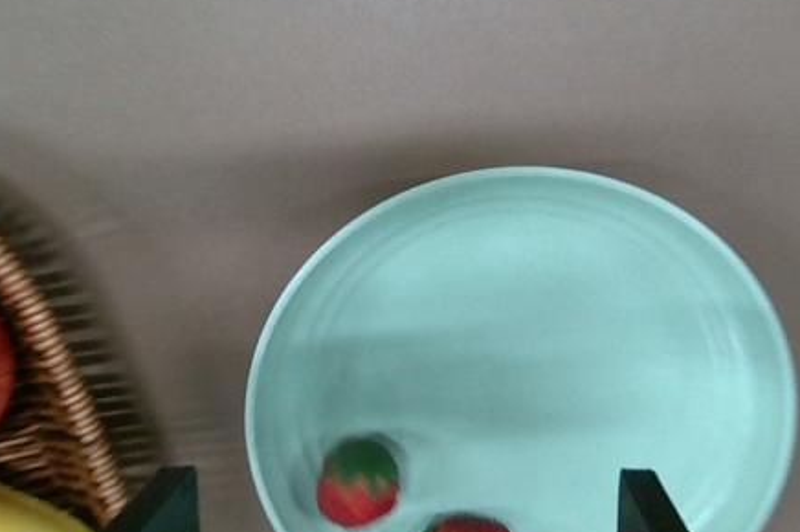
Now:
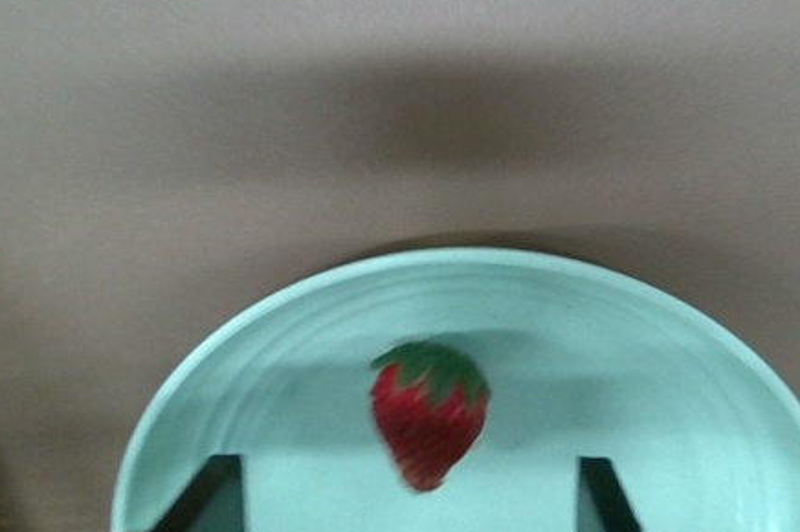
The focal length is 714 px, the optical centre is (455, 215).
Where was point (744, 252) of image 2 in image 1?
[706, 174]
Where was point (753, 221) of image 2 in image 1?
[711, 150]
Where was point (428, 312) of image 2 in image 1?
[478, 228]
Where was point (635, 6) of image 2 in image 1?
out of view
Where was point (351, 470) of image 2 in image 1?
[419, 362]
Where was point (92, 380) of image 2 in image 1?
[216, 301]
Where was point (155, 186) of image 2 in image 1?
[271, 143]
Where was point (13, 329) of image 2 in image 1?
[157, 262]
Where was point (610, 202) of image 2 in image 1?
[607, 141]
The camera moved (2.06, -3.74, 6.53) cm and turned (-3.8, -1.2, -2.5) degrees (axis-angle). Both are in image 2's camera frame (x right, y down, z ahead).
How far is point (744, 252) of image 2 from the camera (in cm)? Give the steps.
Match in image 1: (706, 174)
Lens distortion: small
Without the rotation = (706, 174) rotated by (3.8, 1.2, 2.5) degrees = (727, 137)
Shift in y = 137 - 252 = -115 px
Pixels from centre = 137 - 215 = -78 px
Depth = (focal length * move down - pixels from centre * move ahead) / shift = (714 * (-3.74) - (-78) * 6.53) / (-115) = (-2670.36 - (-509.34)) / (-115) = -2161.02 / (-115) = 18.8 cm
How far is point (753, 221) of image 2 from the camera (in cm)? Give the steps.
Match in image 1: (711, 150)
Lens distortion: small
Without the rotation = (711, 150) rotated by (3.8, 1.2, 2.5) degrees = (734, 113)
Shift in y = 113 - 221 = -108 px
Pixels from centre = 113 - 215 = -102 px
Depth = (focal length * move down - pixels from centre * move ahead) / shift = (714 * (-3.74) - (-102) * 6.53) / (-108) = (-2670.36 - (-666.06)) / (-108) = -2004.3 / (-108) = 18.6 cm
